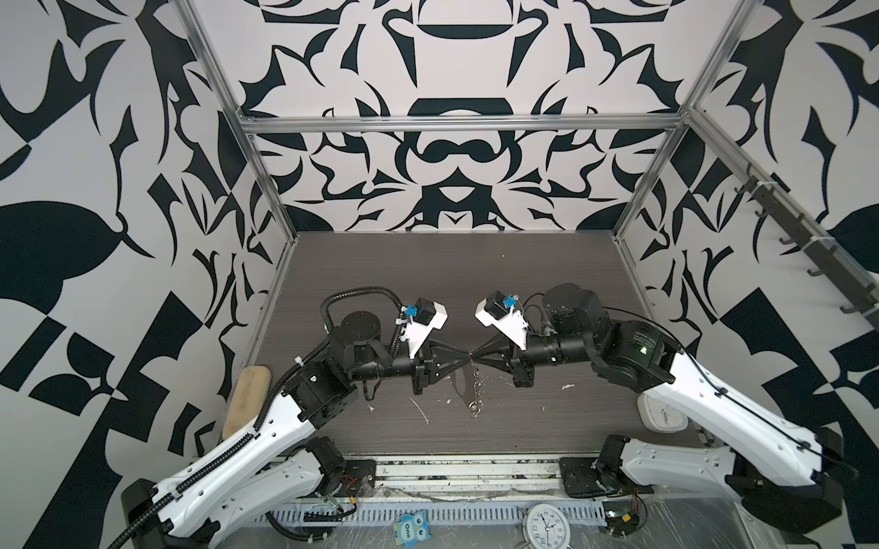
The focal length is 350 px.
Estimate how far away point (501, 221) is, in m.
1.252
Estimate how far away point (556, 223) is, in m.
1.258
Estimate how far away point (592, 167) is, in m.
1.082
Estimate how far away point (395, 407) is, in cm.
85.2
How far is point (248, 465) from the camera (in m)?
0.433
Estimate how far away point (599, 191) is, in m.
1.153
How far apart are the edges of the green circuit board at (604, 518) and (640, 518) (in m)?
0.069
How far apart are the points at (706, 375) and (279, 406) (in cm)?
55.7
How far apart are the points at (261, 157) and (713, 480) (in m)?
1.243
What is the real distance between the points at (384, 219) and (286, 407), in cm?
83.5
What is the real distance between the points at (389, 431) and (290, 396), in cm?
40.8
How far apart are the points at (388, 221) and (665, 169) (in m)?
0.889
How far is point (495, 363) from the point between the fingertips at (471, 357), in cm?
4.3
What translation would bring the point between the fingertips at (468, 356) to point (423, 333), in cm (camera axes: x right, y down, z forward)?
-7.4, -5.2, -6.4
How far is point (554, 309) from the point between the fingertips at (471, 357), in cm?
19.4
